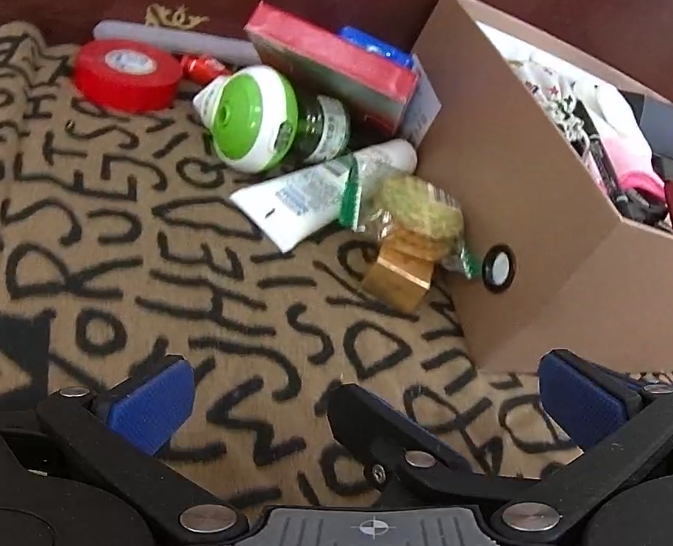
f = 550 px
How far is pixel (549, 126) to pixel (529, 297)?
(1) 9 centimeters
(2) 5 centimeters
1
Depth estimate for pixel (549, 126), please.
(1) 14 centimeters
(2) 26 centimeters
2
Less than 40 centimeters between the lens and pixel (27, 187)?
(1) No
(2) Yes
2
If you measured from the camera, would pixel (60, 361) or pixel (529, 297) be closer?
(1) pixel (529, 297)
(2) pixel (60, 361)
2
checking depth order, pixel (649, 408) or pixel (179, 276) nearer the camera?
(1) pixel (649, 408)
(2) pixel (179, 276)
1
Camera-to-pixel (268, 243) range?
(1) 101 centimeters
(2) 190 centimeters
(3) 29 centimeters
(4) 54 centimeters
3
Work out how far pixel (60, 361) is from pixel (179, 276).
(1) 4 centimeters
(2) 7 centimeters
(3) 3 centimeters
2
